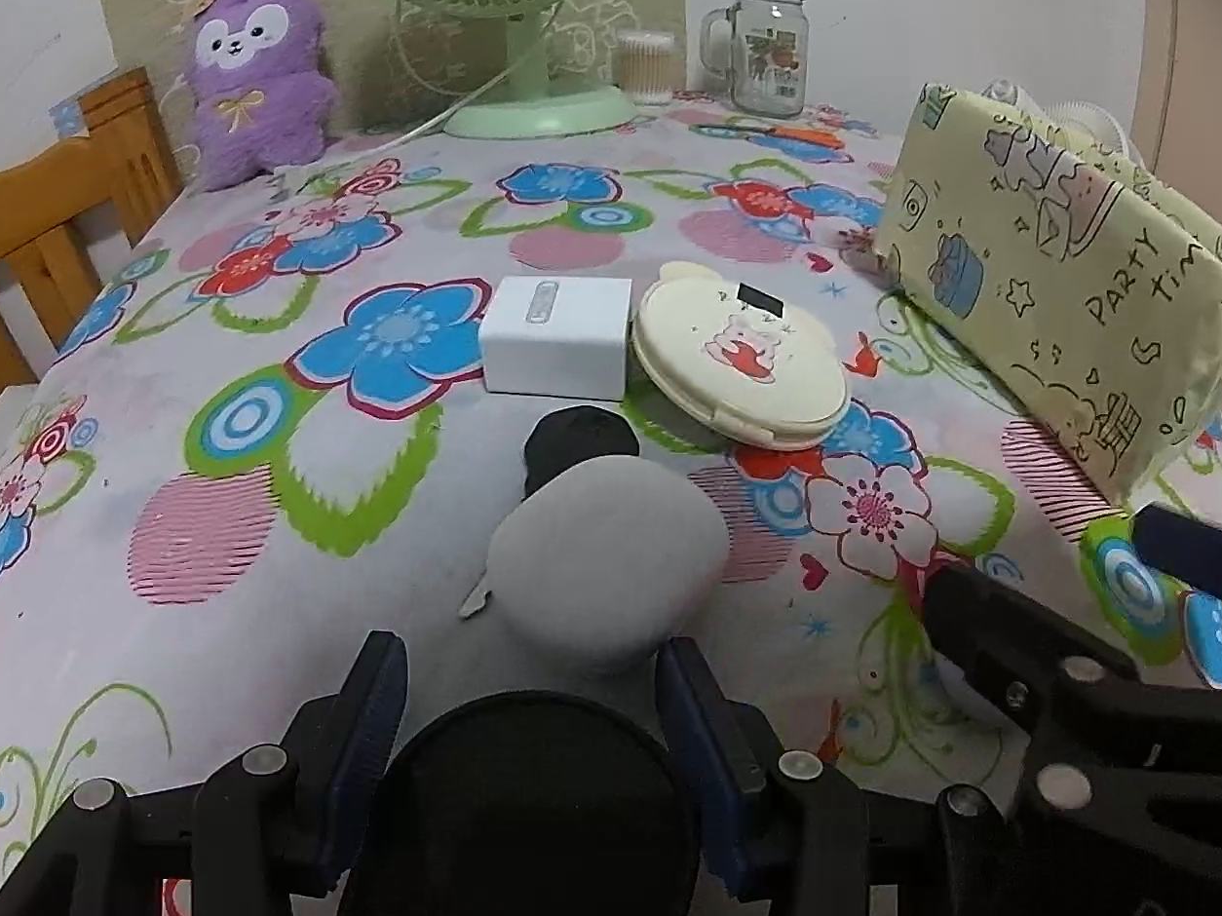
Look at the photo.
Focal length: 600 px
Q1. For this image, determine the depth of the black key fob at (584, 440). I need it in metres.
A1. 0.168 m

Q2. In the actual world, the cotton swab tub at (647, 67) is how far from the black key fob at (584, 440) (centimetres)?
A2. 50.1 cm

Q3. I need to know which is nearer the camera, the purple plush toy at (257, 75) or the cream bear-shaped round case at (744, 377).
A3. The cream bear-shaped round case

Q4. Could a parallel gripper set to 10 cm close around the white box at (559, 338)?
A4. Yes

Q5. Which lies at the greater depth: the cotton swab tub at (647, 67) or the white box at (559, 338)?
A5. The cotton swab tub

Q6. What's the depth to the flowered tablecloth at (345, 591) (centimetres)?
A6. 14.7 cm

